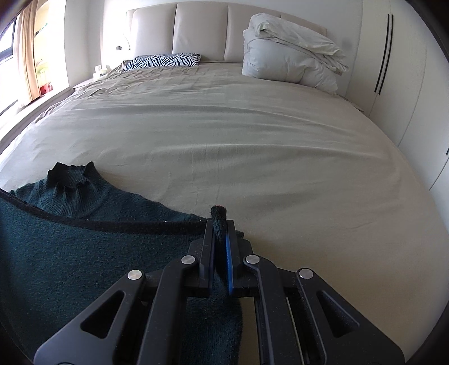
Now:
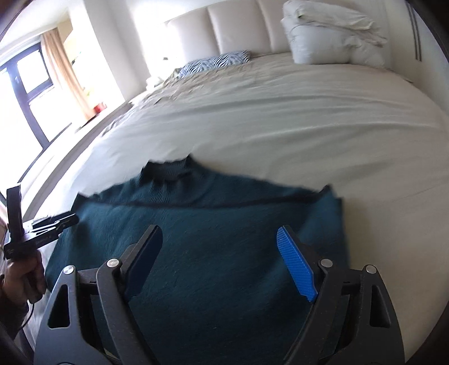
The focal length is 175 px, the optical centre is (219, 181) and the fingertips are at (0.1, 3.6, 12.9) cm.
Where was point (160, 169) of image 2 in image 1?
[65, 173]
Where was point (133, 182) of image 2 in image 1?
[42, 184]
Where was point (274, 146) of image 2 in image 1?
[182, 162]
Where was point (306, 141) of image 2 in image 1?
[218, 158]
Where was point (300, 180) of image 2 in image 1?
[197, 206]
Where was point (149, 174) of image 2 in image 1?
[55, 177]
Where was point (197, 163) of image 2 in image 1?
[96, 172]
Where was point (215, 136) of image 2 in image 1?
[128, 142]
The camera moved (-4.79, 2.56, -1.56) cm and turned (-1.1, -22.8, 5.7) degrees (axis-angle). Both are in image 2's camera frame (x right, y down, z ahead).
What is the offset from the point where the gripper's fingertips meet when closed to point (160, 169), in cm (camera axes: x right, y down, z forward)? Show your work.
Same point in image 1: (65, 173)
Lens distortion: too large to triangulate
Depth by eye ≈ 31.0 cm
Right of the camera ≈ -10.9 cm
Down from the camera ≈ -2.2 cm
Offset = (right, down, depth) - fingertips = (-10.9, -2.2, 31.0) - (0.1, 3.6, 12.9) = (-11.0, -5.8, 18.1) cm
Between the fingers? no
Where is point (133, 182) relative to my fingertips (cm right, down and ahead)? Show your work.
Same point in image 1: (42, 184)
Lens distortion: too large to triangulate
Depth by eye ≈ 31.0 cm
Right of the camera ≈ -16.6 cm
Down from the camera ≈ 0.1 cm
Offset = (right, down, depth) - fingertips = (-16.6, 0.1, 31.0) - (0.1, 3.6, 12.9) = (-16.7, -3.5, 18.1) cm
Between the fingers? no
